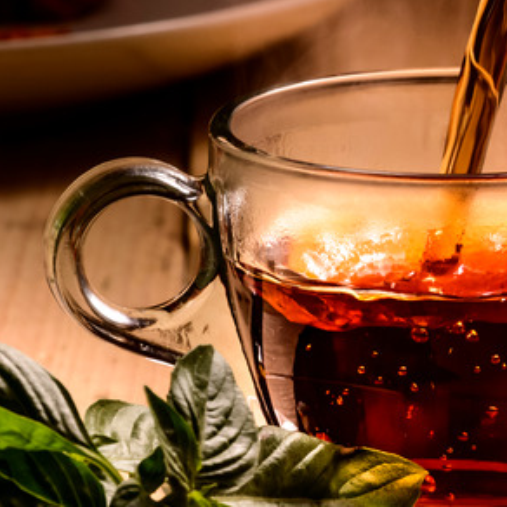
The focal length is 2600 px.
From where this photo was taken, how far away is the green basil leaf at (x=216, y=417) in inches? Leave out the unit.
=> 16.4
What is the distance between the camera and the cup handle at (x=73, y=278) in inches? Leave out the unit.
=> 18.3
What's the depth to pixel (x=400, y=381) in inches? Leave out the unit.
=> 17.4
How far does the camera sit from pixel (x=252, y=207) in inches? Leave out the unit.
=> 17.7
